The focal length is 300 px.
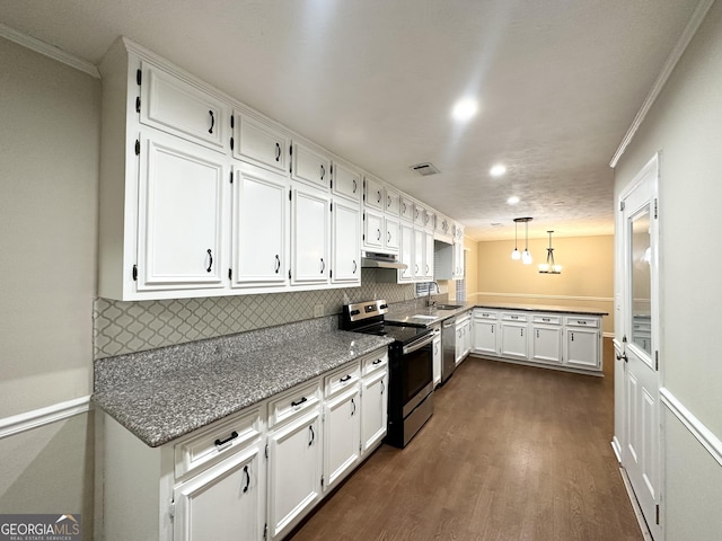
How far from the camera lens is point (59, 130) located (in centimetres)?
139

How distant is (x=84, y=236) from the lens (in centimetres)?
147

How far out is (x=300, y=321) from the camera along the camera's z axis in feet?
8.47

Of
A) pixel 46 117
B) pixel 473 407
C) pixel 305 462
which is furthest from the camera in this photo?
pixel 473 407

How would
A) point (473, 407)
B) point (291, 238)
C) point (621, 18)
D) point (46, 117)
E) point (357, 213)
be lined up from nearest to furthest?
1. point (621, 18)
2. point (46, 117)
3. point (291, 238)
4. point (357, 213)
5. point (473, 407)

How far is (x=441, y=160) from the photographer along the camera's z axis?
2607 mm

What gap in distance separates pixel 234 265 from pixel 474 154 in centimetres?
205

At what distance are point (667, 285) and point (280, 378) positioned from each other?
2.05 meters

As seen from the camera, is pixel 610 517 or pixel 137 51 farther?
pixel 610 517

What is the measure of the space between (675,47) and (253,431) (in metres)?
2.57

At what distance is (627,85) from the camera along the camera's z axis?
60.8 inches

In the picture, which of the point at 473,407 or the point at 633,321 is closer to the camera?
the point at 633,321

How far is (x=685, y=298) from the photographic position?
4.20ft

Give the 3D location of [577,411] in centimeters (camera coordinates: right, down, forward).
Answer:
(247, 162, 339)

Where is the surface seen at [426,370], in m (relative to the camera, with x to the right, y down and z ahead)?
(0.69, 1.05, 3.10)

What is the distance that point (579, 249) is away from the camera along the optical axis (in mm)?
7398

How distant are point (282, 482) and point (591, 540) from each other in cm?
181

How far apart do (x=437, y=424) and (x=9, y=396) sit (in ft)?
10.2

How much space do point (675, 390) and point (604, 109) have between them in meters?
1.58

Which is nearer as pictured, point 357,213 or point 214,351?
point 214,351

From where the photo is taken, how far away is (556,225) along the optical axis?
19.2ft

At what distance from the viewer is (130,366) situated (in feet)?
5.10

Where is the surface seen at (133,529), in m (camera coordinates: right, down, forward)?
(-0.96, 1.09, 1.25)
